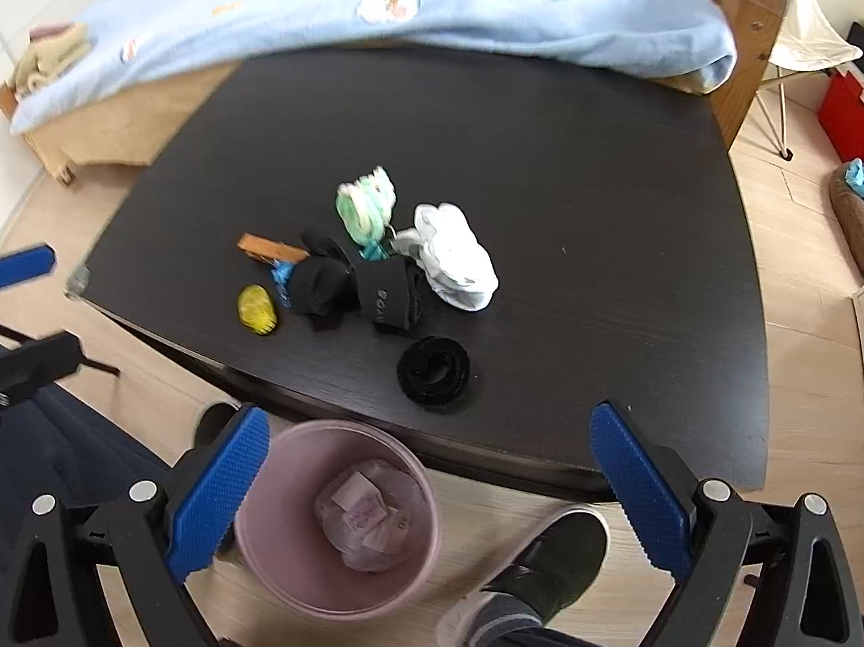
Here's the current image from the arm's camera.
Input: Would it be wrong to say the yellow tape measure at <257, 310> is in the right half of the picture? Format: JSON
Output: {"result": "yes"}
Input: Which side of the white sock ball at <457, 257> would I tap, right or left as seen in the image, to move it farther from the yellow tape measure at <257, 310>? Format: JSON
Output: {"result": "left"}
Input: Treating the picture as a map oriented with north at the top, which is further south: the black roll at <434, 372> or the green-white sock ball at <366, 201>? Format: JSON
Output: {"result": "the black roll"}
Input: If you read the image row by row starting at the top edge, which of the white sock ball at <457, 257> or the black roll at <434, 372> comes up first? Format: JSON
Output: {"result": "the white sock ball"}
